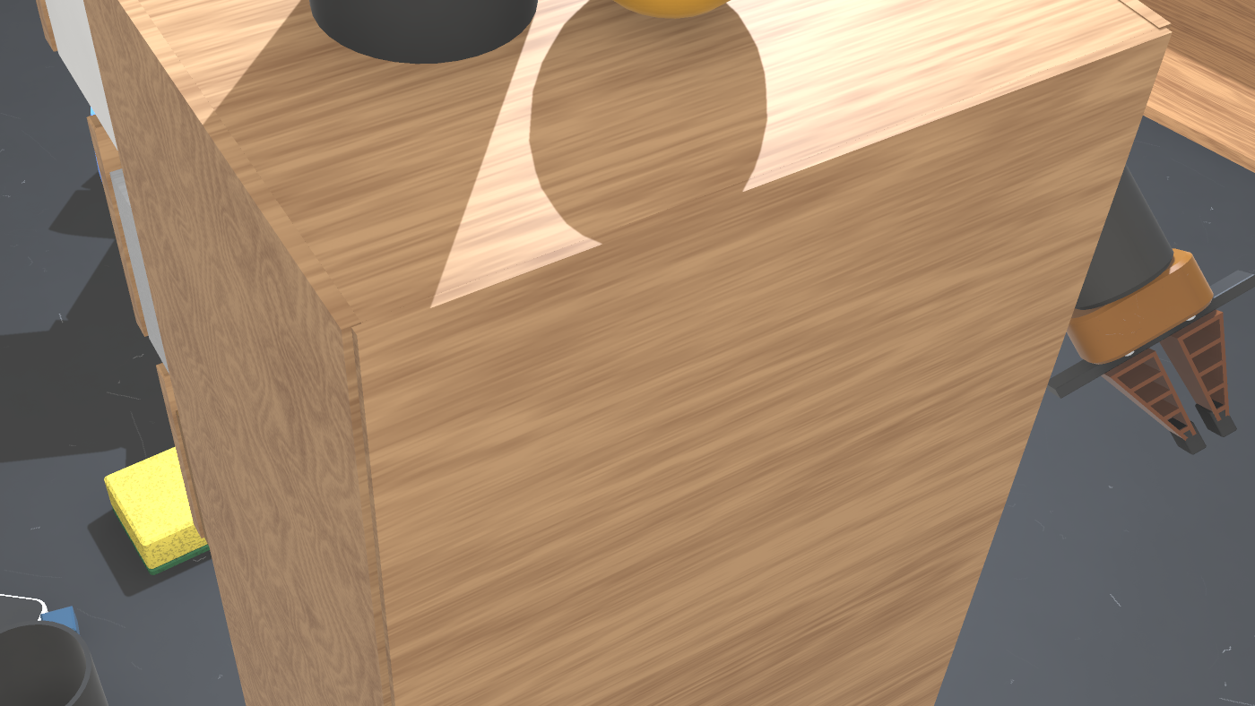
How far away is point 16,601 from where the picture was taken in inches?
40.15

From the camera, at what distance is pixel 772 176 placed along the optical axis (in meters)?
0.470

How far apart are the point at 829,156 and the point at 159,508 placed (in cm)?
69.7

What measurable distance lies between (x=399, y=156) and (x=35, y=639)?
0.581 metres

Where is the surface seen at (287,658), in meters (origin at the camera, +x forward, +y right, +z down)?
(0.707, -0.153, 0.138)

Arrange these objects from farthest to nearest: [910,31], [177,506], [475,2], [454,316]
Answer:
[177,506] > [910,31] > [475,2] > [454,316]

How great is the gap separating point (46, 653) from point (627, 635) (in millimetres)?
484

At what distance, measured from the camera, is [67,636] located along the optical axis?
0.915m

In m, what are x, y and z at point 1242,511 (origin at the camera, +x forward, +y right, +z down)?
(1.136, 0.444, 0.114)

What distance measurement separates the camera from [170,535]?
1033 millimetres

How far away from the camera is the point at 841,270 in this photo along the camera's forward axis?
520mm

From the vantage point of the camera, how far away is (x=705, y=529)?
0.583 meters

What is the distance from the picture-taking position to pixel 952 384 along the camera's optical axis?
61.5 cm

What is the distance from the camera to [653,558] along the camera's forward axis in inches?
22.71

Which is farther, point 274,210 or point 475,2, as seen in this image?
point 475,2

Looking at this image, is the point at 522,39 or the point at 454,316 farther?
the point at 522,39

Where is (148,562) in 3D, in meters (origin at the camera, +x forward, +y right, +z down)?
(1.038, -0.317, 0.138)

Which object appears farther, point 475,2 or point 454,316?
point 475,2

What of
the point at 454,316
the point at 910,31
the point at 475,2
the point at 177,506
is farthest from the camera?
the point at 177,506

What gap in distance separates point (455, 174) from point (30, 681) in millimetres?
629

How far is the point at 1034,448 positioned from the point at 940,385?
58.9 centimetres

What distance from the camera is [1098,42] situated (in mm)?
529

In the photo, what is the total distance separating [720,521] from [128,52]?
267mm
